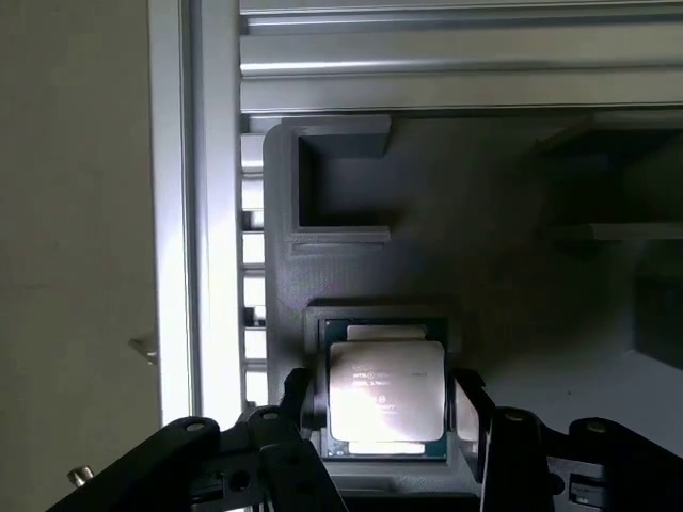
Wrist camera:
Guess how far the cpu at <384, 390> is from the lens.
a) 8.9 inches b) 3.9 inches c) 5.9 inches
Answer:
c)
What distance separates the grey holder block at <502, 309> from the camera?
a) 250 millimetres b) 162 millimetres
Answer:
b)
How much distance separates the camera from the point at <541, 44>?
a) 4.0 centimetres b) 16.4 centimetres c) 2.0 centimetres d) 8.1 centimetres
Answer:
b)
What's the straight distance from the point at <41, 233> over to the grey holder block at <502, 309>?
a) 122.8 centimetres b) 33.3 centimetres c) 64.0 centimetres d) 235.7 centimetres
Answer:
a)
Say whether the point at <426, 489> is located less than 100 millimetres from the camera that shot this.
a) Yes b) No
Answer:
b)
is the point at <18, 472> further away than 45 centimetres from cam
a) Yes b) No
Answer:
a)
